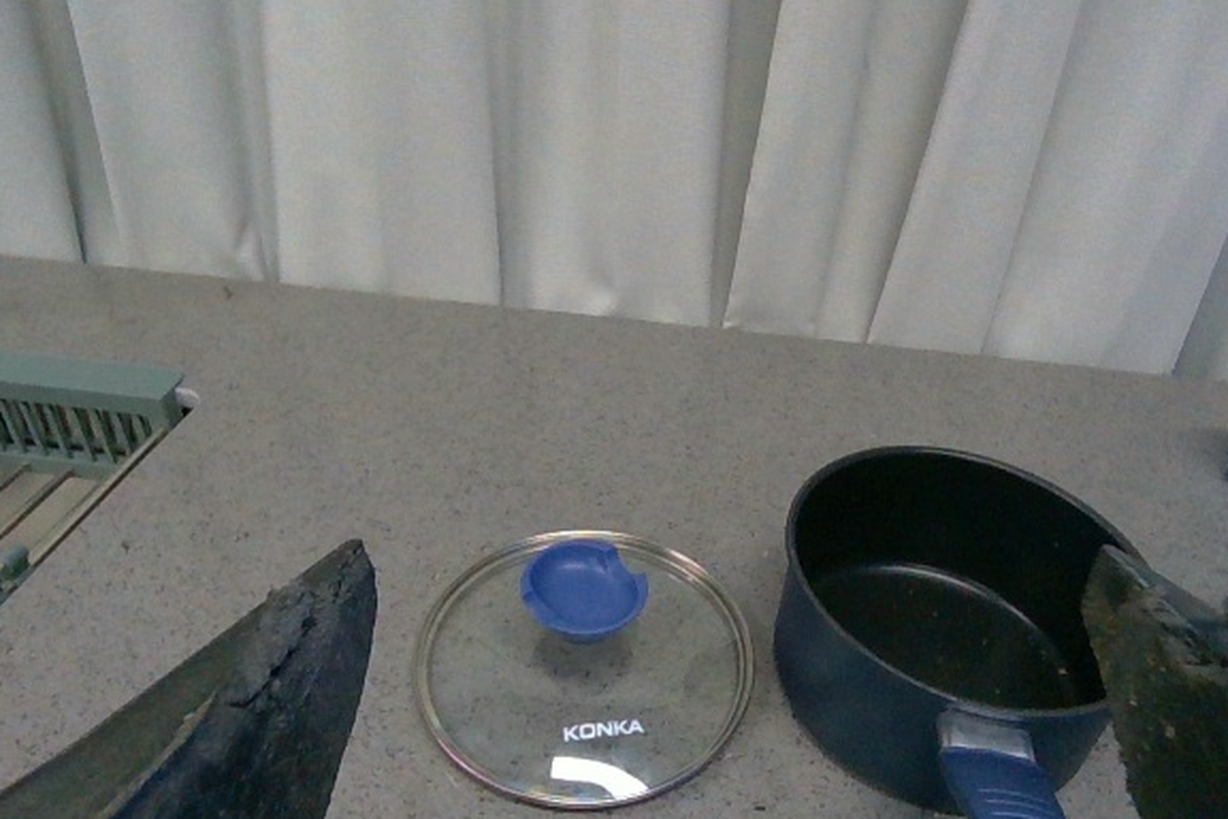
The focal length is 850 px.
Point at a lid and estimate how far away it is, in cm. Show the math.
Position in the image: (580, 670)
Endpoints: (414, 671), (753, 671)
Size in the image = 753 - 414 = 339 px
True size: about 16.6 cm
Depth = focal length * true size / size in the image = 850 * 16.6 / 339 = 41.6 cm
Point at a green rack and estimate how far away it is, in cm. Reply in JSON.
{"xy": [60, 414], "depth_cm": 61.6}
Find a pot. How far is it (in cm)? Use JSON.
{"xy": [873, 670], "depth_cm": 33.0}
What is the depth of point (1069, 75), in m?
0.61
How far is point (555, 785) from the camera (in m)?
0.37
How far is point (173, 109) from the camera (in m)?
0.68
